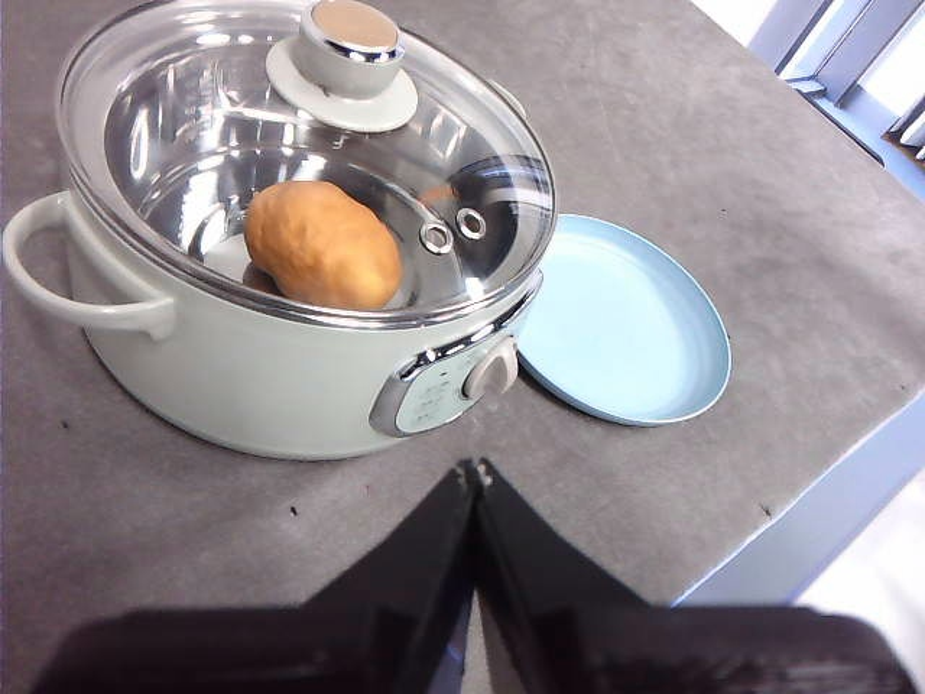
Q: If this image is rotated 90 degrees clockwise, would the golden-brown potato end up below or above the gripper?
A: Above.
Q: Suppose the image is mirrored across its vertical midline. Is the plate located at [623, 324] then right or left of centre?
A: Left.
Q: Suppose someone pokes the steamer so it slides left in the picture; does it go away from the centre or toward the centre of the frame?
A: Away from the centre.
